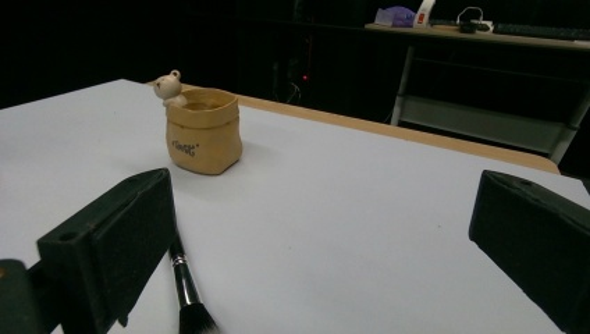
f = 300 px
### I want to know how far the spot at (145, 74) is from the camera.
About 55.5 in.

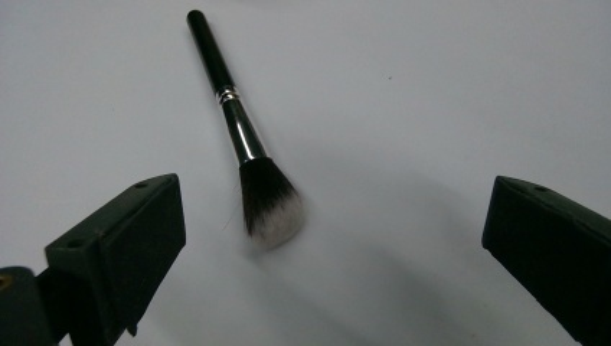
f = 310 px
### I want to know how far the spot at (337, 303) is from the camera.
About 4.5 in.

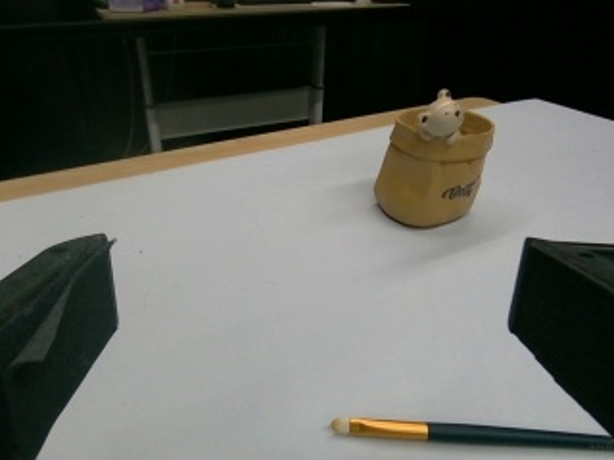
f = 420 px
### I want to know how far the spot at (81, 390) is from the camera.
About 8.0 in.

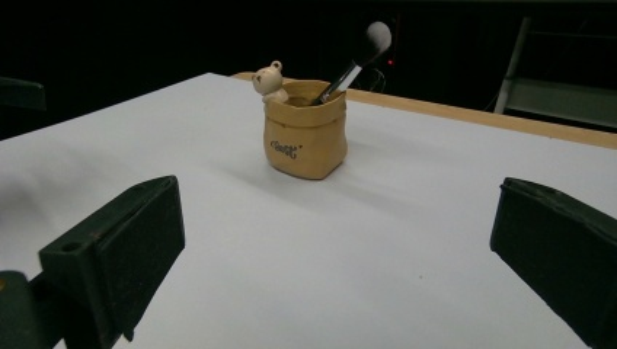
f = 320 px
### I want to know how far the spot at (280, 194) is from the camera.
About 11.6 in.

